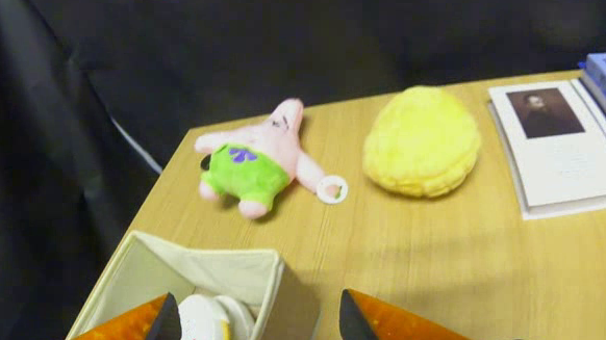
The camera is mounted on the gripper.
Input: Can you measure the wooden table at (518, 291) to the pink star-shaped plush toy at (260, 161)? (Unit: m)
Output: It comes to 0.443 m.
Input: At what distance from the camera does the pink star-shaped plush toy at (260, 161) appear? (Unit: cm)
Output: Somewhere near 54.9 cm.
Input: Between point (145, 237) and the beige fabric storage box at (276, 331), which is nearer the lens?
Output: The beige fabric storage box at (276, 331), by the look of it.
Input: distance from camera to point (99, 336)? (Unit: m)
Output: 0.092 m or so.
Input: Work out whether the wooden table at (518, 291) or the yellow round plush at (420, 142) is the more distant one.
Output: I think the yellow round plush.
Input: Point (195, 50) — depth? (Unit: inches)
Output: It's roughly 32.3 in from the lens.
